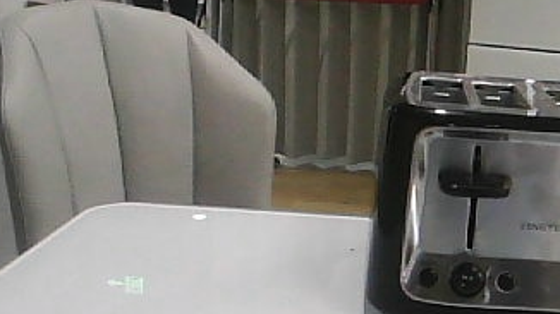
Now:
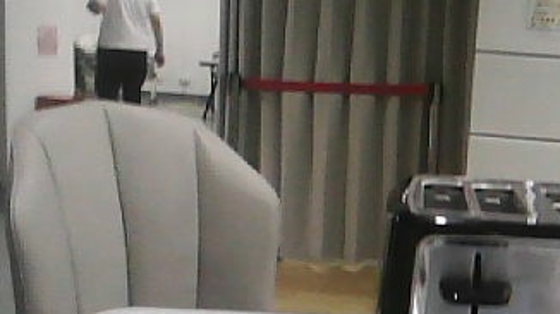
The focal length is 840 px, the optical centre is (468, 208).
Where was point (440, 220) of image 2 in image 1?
[439, 111]
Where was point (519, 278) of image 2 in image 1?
[519, 171]
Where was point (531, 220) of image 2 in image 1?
[532, 113]
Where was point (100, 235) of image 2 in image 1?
[94, 137]
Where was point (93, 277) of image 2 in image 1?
[88, 178]
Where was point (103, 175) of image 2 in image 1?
[95, 75]
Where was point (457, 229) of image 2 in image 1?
[457, 120]
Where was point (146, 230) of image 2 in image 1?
[141, 133]
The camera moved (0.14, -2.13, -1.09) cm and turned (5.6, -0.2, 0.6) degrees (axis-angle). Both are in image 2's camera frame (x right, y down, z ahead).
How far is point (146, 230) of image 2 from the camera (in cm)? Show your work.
Same point in image 1: (141, 133)
Lens distortion: small
Without the rotation = (141, 133) rotated by (-5.6, 0.2, -0.6) degrees = (145, 219)
Parallax in y = 219 − 230 = -11 px
Pixels from centre = 219 − 208 = 11 px
Depth = (focal length × move down − pixels from centre × move ahead) ÷ parallax = (840 × (-2.13) − 11 × (-1.09)) ÷ (-11) = (-1789.2 − (-11.99)) ÷ (-11) = -1777.21 ÷ (-11) = 161.6 cm
